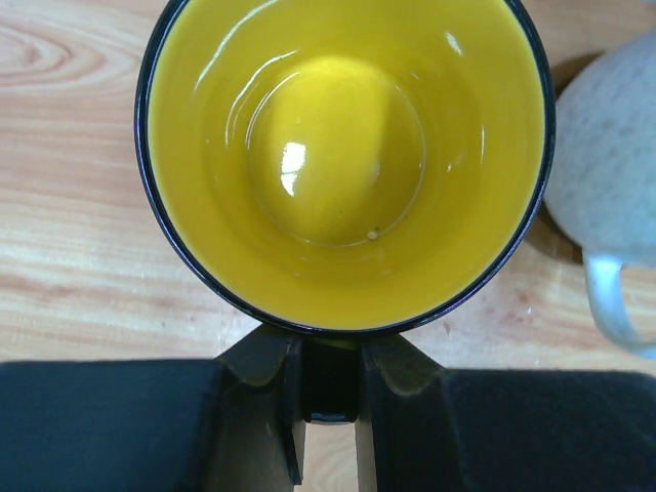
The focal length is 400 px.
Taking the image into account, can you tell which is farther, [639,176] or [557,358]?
[557,358]

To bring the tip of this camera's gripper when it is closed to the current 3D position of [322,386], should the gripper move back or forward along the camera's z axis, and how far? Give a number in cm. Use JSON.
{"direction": "back", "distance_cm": 4.6}

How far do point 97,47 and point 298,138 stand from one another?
0.147m

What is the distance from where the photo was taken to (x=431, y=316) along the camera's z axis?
9.2 centimetres

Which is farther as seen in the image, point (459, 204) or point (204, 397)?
point (459, 204)

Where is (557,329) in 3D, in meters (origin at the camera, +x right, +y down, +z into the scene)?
(0.120, 0.043, 0.214)

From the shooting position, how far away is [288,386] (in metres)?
0.077

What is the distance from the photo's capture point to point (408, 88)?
0.430 feet

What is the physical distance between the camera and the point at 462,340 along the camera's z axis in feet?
0.701

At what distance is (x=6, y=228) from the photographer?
0.209m

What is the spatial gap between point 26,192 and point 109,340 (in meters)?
0.090

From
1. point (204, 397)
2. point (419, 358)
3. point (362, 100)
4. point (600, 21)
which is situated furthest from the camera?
point (600, 21)

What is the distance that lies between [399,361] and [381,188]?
0.245 feet

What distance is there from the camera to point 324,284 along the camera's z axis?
0.113 metres

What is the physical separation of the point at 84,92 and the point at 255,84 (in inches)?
5.56

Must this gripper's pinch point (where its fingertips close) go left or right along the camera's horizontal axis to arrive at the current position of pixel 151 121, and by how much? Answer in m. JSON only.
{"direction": "left", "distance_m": 0.039}

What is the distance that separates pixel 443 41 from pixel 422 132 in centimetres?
3.9

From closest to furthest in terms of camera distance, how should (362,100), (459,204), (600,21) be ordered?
(459,204) → (362,100) → (600,21)

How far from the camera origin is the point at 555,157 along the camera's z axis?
164 mm

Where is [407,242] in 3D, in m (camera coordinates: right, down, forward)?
(0.023, -0.002, 0.124)

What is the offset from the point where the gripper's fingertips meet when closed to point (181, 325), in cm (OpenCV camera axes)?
(-8.0, 2.2, 6.3)

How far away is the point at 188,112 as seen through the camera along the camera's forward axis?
9.8 centimetres

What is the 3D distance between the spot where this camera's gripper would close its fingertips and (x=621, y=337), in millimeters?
120

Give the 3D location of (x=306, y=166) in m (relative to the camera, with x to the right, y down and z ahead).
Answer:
(-0.010, -0.029, 0.140)

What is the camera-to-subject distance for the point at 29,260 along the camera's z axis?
0.210 meters

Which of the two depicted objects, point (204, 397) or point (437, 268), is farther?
point (437, 268)
